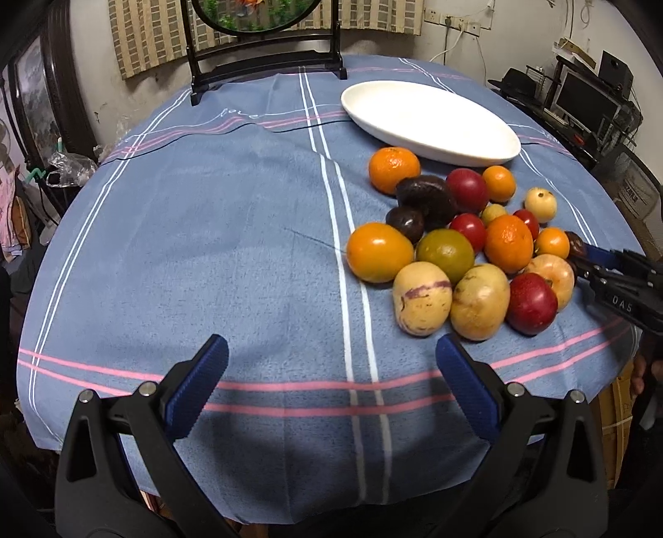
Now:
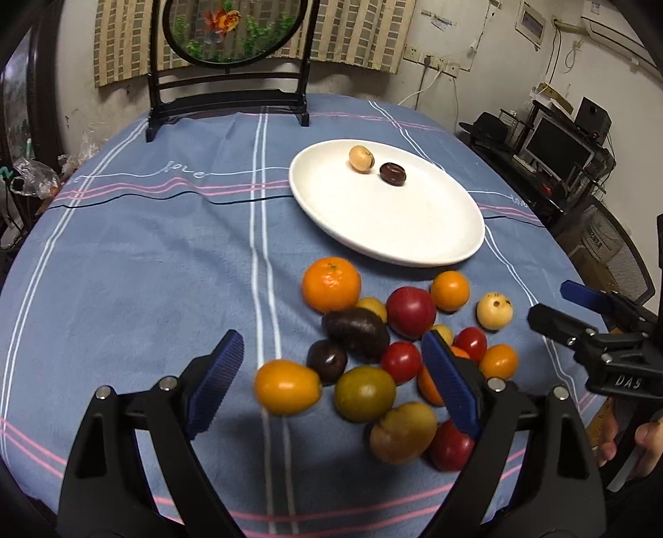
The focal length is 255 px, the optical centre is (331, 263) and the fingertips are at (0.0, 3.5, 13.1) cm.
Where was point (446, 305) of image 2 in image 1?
[496, 194]
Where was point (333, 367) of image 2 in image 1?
[414, 229]
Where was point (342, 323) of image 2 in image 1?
[416, 186]
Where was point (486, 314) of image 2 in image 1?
[533, 204]
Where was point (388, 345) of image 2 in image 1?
[454, 214]
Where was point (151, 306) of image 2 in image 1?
[223, 204]
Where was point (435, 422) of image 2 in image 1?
[508, 283]
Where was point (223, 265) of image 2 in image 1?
[292, 165]
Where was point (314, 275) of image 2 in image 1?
[379, 157]
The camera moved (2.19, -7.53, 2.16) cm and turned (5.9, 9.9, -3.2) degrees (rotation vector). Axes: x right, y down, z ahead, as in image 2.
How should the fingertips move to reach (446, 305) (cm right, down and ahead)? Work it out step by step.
Match in image 1: (496, 194)
Lens distortion: too large to triangulate
Estimated depth ≈ 21.2 cm
Right of the camera ≈ 10.4 cm
Down from the camera ≈ 3.9 cm
Offset = (right, down, depth) − fingertips = (10.4, 3.9, 21.2) − (0.0, 3.5, 13.1) = (10.4, 0.4, 8.1) cm
Between the fingers? no
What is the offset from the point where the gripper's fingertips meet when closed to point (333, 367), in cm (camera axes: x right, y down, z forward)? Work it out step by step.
Match in image 1: (414, 229)
Lens distortion: too large to triangulate
Estimated depth ≈ 15.4 cm
Right of the camera ≈ 0.1 cm
Down from the camera ≈ 6.7 cm
Offset = (right, down, depth) − fingertips = (0.1, 6.7, 15.4) − (0.0, 3.5, 13.1) = (0.1, 3.2, 2.3) cm
Between the fingers? no
